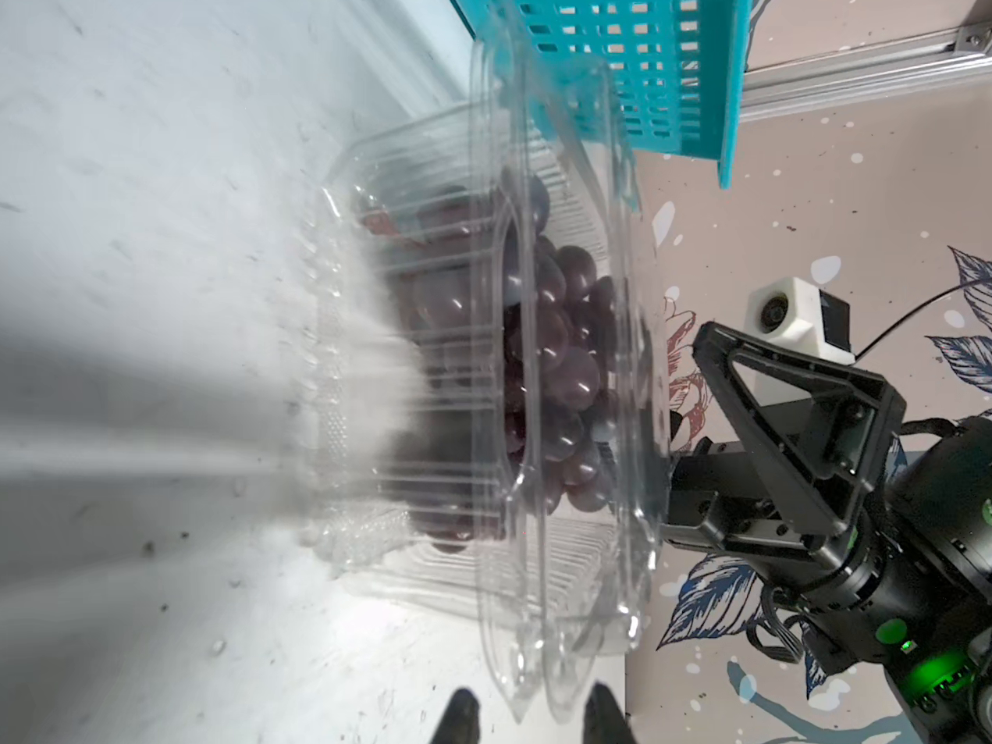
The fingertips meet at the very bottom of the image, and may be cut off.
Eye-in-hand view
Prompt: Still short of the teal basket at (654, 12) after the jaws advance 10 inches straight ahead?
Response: No

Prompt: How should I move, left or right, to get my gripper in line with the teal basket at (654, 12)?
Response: Right, judging by the image.

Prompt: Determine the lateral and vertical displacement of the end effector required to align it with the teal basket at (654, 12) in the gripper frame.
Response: Move 1.7 inches to the right and 4.7 inches up.

